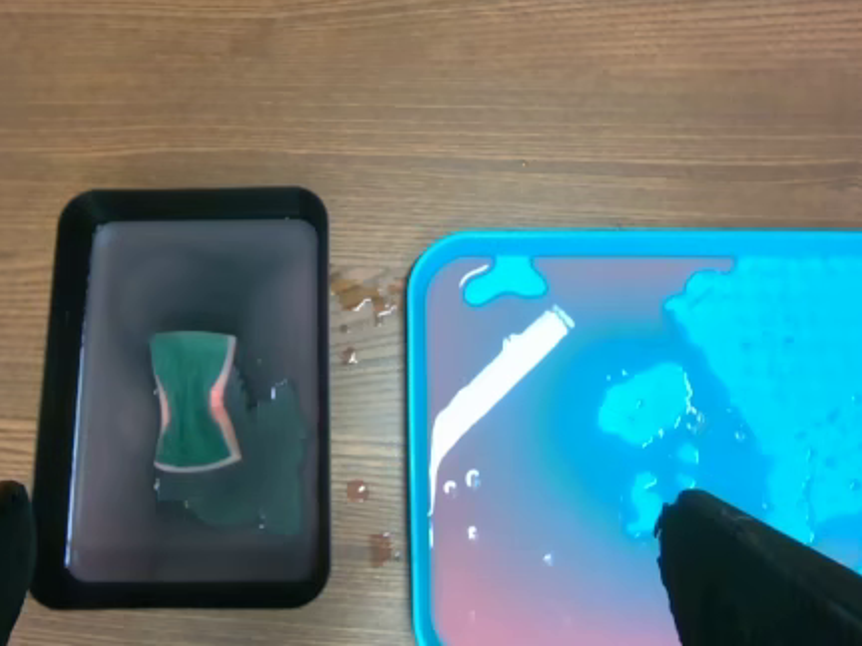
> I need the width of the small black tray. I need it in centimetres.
19.2 cm
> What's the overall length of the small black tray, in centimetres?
28.2 cm
